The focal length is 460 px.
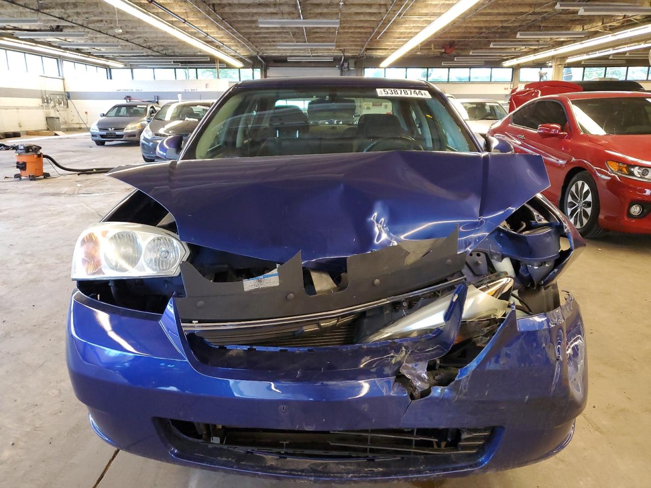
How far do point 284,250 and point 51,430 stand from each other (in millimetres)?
1252

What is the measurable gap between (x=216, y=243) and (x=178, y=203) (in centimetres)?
17

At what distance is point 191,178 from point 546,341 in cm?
103

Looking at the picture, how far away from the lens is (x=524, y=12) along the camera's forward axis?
13.9 m

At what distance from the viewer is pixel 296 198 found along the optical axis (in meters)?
1.25

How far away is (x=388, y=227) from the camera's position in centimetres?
119

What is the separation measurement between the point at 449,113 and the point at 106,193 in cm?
548

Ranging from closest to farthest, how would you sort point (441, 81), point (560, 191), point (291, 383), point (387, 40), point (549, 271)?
point (291, 383) < point (549, 271) < point (560, 191) < point (387, 40) < point (441, 81)

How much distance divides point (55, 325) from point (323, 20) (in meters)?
11.9

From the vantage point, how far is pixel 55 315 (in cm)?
262

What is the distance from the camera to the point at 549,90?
7.88m

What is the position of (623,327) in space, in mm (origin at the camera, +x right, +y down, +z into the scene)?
(1587, 445, 2461)

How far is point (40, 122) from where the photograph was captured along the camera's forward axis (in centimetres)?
2191

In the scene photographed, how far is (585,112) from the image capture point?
14.8 ft

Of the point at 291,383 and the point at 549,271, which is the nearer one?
the point at 291,383

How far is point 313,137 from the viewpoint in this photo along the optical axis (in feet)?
7.08

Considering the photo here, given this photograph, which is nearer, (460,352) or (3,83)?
(460,352)

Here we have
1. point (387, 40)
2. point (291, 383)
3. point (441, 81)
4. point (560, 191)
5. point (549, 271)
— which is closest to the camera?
point (291, 383)

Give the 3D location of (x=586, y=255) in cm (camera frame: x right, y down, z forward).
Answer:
(208, 10, 369)

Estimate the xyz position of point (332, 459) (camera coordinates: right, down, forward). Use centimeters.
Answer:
(2, 51, 109)

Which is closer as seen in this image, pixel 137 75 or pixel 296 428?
pixel 296 428

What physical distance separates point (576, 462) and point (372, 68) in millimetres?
24644

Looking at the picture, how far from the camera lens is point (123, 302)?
1.25 metres
